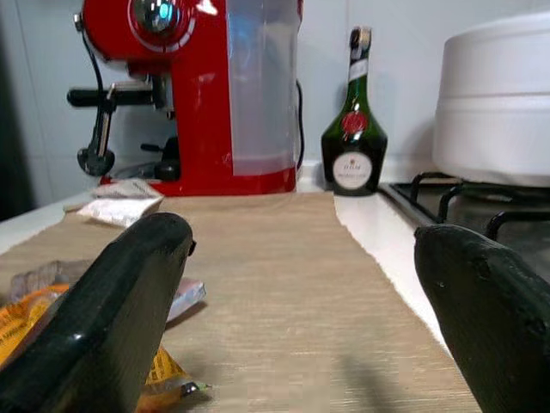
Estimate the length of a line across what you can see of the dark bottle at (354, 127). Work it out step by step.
Actual span ~ 23.2 cm
Edges: (354, 28), (354, 195)
Span in the image = 195 - 28 = 167 px
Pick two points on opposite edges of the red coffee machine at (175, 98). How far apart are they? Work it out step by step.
Actual span ~ 32.1 cm
Edges: (68, 98), (295, 98)
Span in the image = 295 - 68 = 227 px
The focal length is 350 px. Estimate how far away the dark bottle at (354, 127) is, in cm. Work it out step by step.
Depth = focal length * actual span / span in the image = 350 * 23.2 / 167 = 48.6 cm
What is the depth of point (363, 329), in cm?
18.9
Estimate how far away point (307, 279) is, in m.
0.250
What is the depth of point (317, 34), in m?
0.553
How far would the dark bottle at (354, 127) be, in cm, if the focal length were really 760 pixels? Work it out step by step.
Depth = focal length * actual span / span in the image = 760 * 23.2 / 167 = 105.6 cm
